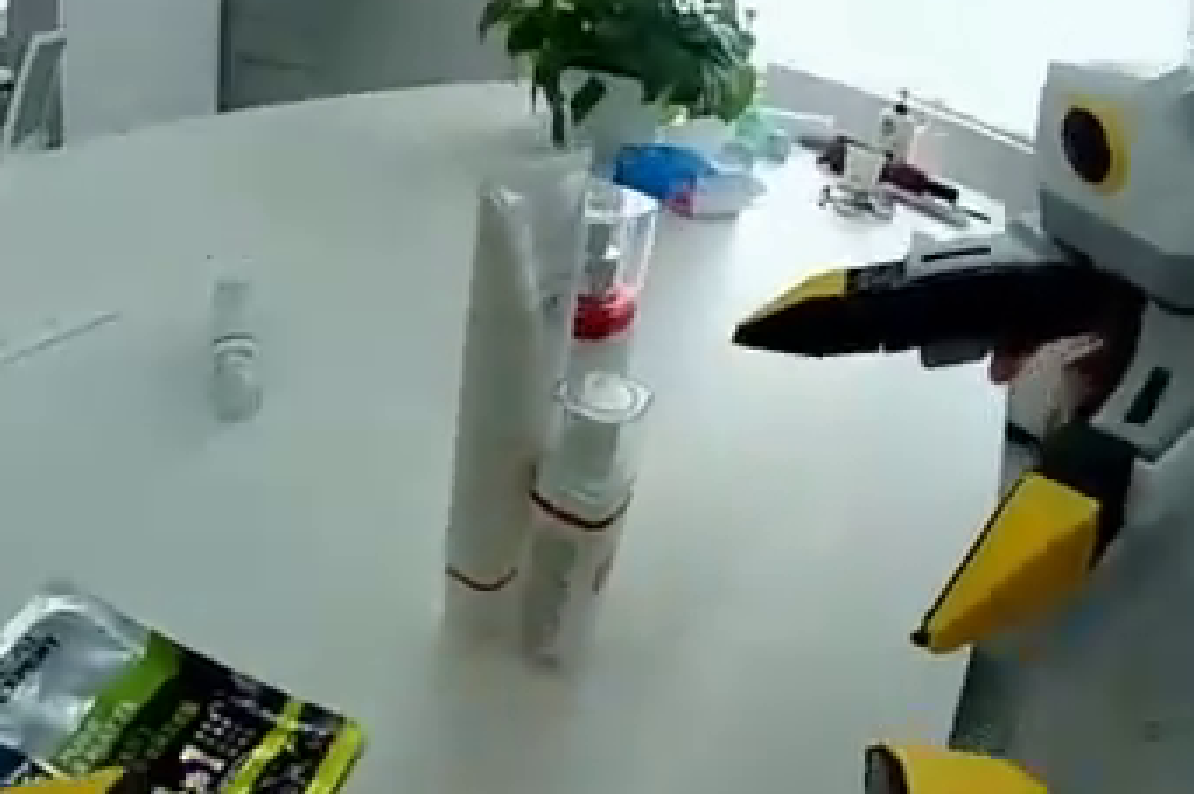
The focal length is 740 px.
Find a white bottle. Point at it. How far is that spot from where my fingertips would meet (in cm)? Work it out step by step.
Where the fingertips would meet: pixel (485, 705), depth ≈ 12.4 cm
White bottle: pixel (582, 484), depth ≈ 23.4 cm
Forward = object depth − fingertip depth = 23.4 − 12.4 = 11.0 cm
Right of the fingertips ≈ 2.9 cm
Down from the fingertips ≈ -3.0 cm
Total distance = √(forward² + right² + down²) = √(11.0² + 2.9² + (-3.0)²) = 11.8 cm
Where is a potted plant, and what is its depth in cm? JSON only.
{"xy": [632, 47], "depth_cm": 87.8}
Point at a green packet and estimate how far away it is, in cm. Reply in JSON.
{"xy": [78, 687], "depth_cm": 24.0}
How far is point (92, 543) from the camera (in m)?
0.307
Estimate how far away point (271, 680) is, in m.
0.264
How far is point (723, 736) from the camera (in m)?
0.263
